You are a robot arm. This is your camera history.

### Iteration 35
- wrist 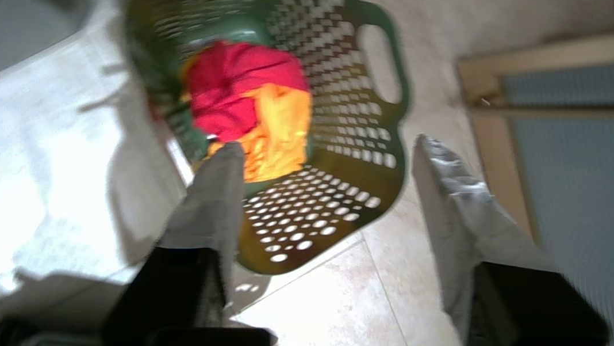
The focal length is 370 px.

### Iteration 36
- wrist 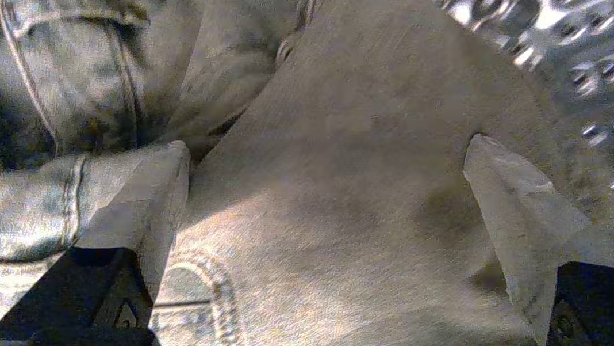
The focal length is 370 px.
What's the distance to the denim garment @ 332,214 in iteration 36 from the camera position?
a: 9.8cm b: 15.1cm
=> b
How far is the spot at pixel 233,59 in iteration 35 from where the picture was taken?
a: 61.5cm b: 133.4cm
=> a
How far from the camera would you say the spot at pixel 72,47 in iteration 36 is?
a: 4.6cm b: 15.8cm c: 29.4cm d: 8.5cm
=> b
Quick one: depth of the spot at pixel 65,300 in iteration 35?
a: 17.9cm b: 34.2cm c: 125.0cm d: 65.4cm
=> d
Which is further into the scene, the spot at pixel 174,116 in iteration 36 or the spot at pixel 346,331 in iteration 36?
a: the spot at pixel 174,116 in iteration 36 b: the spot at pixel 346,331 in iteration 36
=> a
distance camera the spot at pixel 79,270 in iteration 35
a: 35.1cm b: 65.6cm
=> b
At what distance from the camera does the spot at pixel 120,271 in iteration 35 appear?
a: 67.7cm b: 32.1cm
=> a
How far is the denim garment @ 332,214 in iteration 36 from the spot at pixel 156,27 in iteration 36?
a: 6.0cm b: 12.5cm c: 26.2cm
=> b
